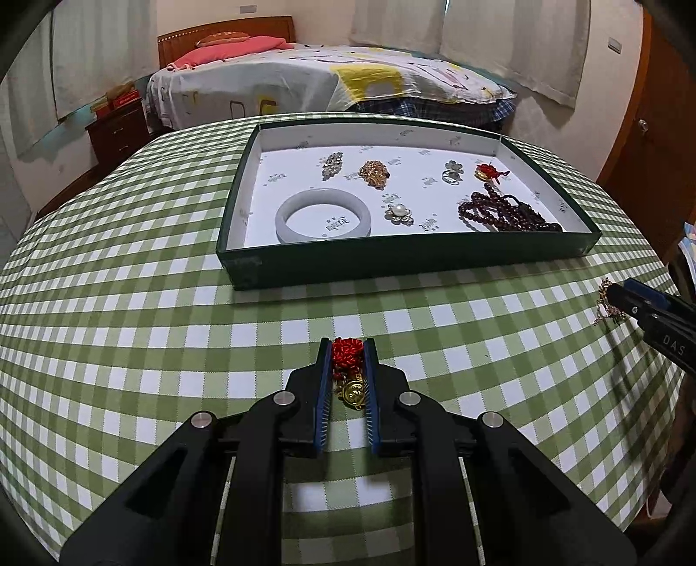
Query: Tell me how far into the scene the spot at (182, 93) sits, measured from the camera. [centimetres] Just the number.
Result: 87.7
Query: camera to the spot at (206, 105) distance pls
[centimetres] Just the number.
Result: 77.4
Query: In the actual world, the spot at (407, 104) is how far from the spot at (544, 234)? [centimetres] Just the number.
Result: 59.7
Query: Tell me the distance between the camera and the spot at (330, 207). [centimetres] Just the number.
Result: 21.1
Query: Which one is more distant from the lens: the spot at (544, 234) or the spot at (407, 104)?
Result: spot at (407, 104)
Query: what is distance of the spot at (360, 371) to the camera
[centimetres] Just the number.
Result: 12.2
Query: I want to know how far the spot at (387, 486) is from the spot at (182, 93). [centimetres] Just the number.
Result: 151.8
